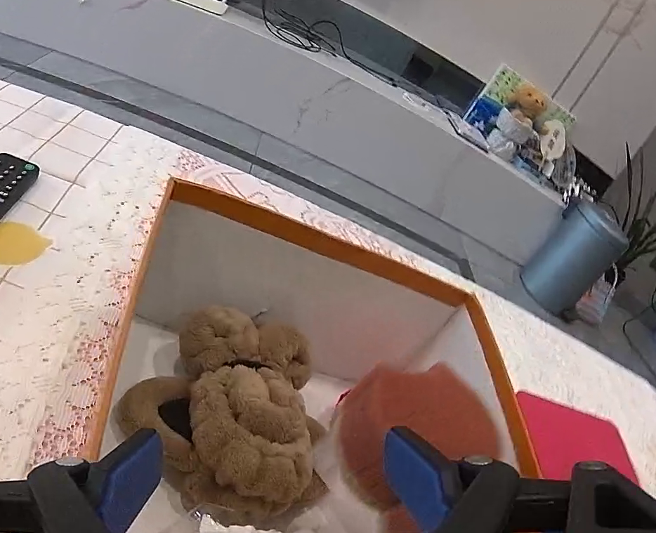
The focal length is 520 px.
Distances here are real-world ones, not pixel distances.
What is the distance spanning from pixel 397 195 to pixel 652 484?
1.393 m

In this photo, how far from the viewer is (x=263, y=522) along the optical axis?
9.68 inches

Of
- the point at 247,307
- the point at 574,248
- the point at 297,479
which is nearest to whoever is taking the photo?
the point at 297,479

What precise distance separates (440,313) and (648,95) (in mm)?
2038

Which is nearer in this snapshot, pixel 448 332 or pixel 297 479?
pixel 297 479

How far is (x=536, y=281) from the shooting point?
1.805 m

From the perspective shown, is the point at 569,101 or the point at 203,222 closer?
the point at 203,222

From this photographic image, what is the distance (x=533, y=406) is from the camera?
28.4 centimetres

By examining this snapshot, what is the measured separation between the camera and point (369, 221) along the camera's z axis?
5.141ft

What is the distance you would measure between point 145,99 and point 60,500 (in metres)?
1.604

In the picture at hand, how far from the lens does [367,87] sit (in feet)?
5.220

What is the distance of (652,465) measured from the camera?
55.9 centimetres

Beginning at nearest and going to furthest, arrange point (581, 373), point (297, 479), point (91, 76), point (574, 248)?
point (297, 479)
point (581, 373)
point (91, 76)
point (574, 248)

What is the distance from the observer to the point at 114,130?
0.498 metres

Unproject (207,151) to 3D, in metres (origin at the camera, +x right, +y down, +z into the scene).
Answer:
(-0.331, -0.326, 1.417)

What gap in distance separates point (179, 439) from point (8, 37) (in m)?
1.779

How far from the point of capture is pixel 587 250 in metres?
1.664

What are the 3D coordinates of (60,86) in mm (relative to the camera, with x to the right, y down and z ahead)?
(-759, -543, 1321)

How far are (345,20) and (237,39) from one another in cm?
43.1

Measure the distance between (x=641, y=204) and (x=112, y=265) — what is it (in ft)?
7.525

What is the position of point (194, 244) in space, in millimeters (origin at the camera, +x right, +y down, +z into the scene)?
(-77, -14, 298)

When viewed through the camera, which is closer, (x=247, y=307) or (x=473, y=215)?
(x=247, y=307)

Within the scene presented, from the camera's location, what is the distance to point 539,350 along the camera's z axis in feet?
1.968
